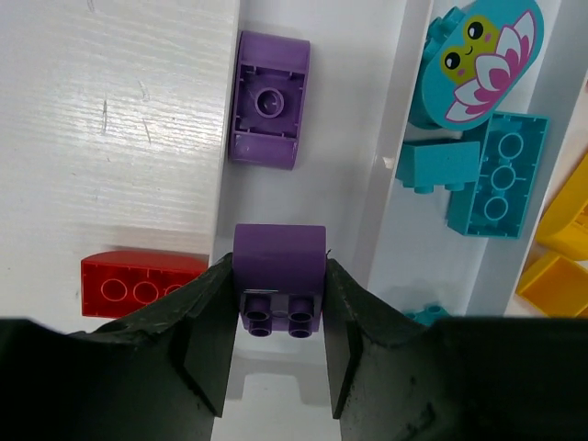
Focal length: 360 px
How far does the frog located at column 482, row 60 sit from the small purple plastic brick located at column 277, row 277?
About 130 millimetres.
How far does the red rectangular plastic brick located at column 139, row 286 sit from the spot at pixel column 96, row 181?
About 60 millimetres.
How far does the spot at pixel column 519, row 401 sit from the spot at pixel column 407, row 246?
About 189 millimetres.
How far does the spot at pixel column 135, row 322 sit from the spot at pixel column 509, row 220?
About 189 millimetres.
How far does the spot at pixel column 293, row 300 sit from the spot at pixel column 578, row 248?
About 170 millimetres.
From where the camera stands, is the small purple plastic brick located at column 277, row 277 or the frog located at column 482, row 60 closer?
The small purple plastic brick.
